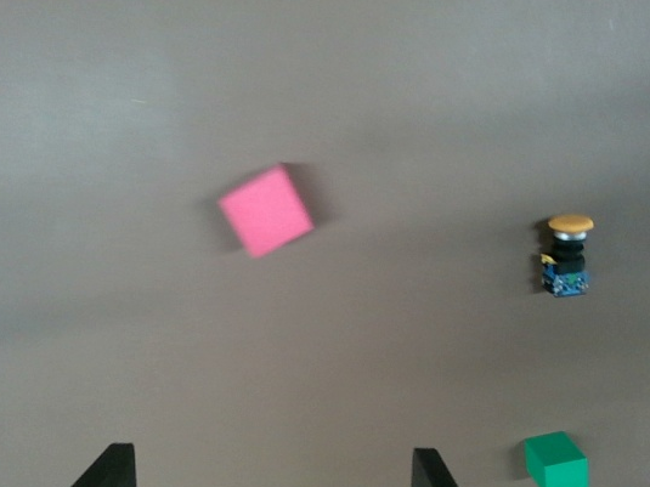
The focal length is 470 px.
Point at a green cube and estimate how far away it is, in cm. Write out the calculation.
Pixel: (558, 465)
Endpoints: (527, 470), (586, 459)
Size in pixels = sqrt((586 - 527)^2 + (470 - 459)^2) = 60 px
Actual size: about 6.8 cm
Depth = focal length * actual size / size in pixels = 470 * 6.8 / 60 = 53.3 cm
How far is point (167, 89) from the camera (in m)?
0.427
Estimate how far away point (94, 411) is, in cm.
54.4
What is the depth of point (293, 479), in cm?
58.8
